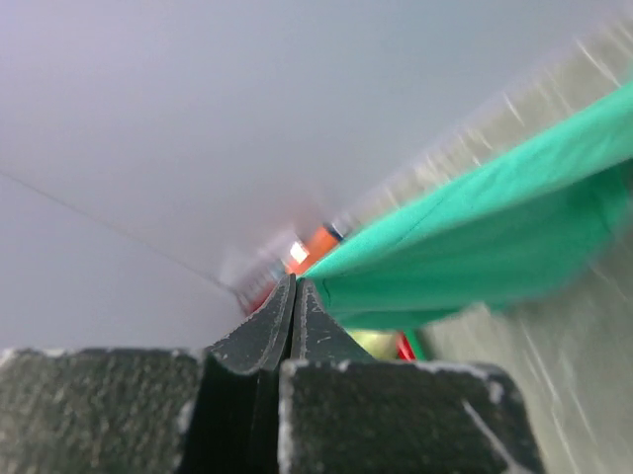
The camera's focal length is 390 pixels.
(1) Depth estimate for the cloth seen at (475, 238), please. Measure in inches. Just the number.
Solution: 8.3
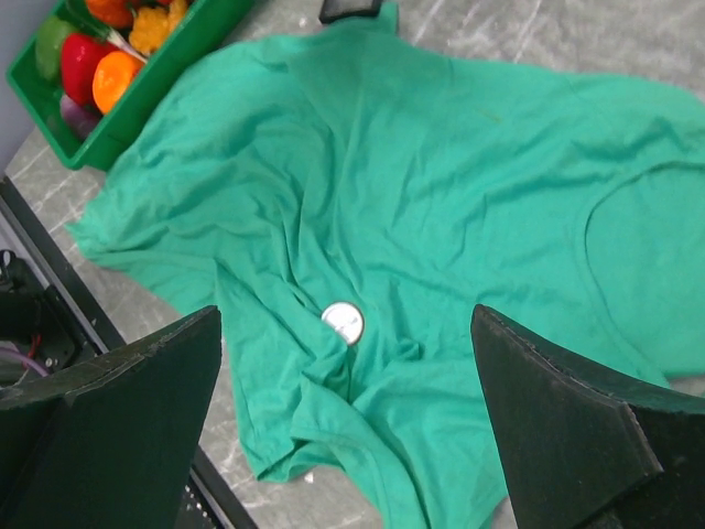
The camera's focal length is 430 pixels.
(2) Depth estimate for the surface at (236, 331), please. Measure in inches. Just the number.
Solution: 17.4
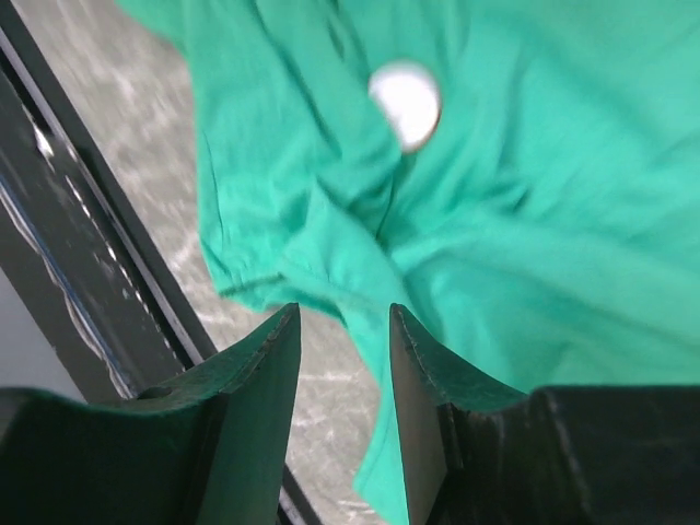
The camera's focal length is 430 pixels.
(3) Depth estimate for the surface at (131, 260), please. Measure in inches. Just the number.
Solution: 12.9
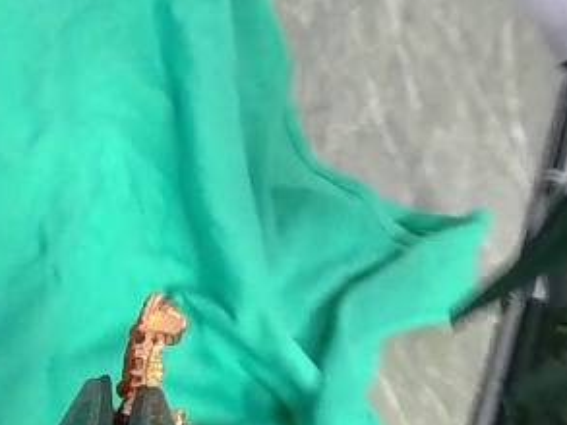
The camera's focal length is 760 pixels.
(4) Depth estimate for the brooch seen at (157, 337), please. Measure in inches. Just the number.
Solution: 5.8
